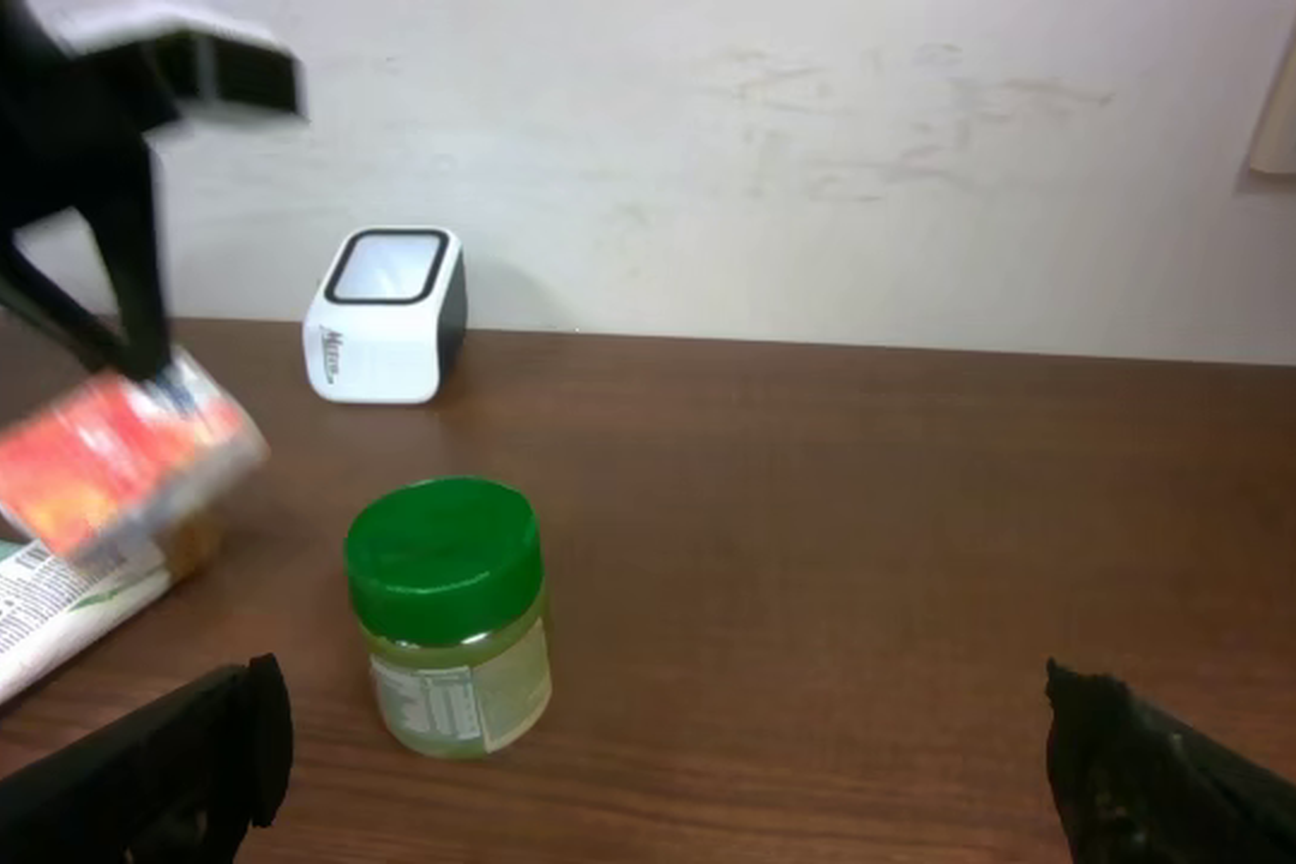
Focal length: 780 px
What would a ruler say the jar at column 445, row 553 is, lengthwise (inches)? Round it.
Roughly 4 in at its longest.
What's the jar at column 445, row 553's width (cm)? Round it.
Something like 6 cm.
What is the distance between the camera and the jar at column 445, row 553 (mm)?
I'd say 259 mm.
